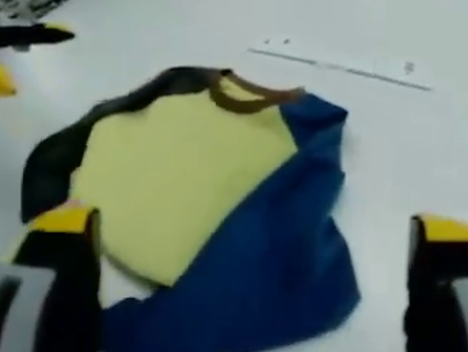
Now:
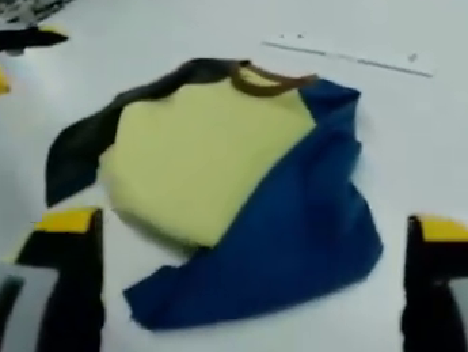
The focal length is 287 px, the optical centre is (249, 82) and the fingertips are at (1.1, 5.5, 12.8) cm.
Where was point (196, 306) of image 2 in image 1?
[159, 342]
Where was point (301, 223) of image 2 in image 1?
[271, 263]
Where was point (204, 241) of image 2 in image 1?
[163, 279]
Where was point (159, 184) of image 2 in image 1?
[121, 212]
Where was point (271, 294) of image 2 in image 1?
[235, 337]
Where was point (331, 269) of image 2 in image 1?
[299, 316]
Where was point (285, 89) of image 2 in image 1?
[266, 104]
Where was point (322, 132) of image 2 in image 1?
[303, 158]
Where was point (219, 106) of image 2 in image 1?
[194, 122]
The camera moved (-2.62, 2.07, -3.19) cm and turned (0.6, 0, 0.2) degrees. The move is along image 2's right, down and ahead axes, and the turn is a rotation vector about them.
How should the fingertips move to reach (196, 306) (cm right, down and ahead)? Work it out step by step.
Match in image 1: (159, 342)
Lens distortion: too large to triangulate
Estimated depth ≈ 16.4 cm
Right of the camera ≈ -4.0 cm
Down from the camera ≈ 16.7 cm
From the fingertips = (right, down, depth) - fingertips = (-4.0, 16.7, 16.4) - (1.1, 5.5, 12.8) = (-5.1, 11.2, 3.6) cm
Between the fingers? no
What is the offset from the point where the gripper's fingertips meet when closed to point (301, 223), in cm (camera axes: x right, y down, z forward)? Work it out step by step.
Match in image 1: (271, 263)
Lens distortion: too large to triangulate
Estimated depth ≈ 21.2 cm
Right of the camera ≈ 4.2 cm
Down from the camera ≈ 11.5 cm
From the fingertips = (right, down, depth) - fingertips = (4.2, 11.5, 21.2) - (1.1, 5.5, 12.8) = (3.1, 6.0, 8.4) cm
Between the fingers? no
